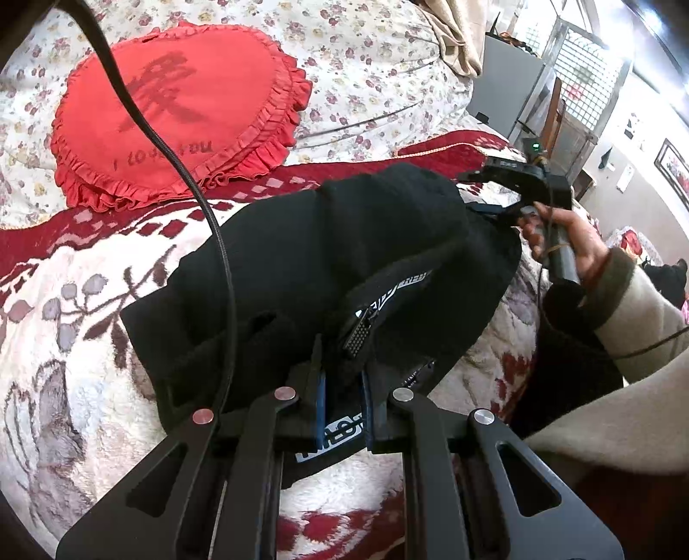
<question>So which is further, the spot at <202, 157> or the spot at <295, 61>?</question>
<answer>the spot at <295, 61></answer>
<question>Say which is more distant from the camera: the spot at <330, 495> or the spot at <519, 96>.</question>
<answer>the spot at <519, 96></answer>
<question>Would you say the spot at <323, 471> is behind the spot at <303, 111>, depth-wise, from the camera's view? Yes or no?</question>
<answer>no</answer>
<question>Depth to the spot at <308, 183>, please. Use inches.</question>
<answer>around 13.3 inches</answer>
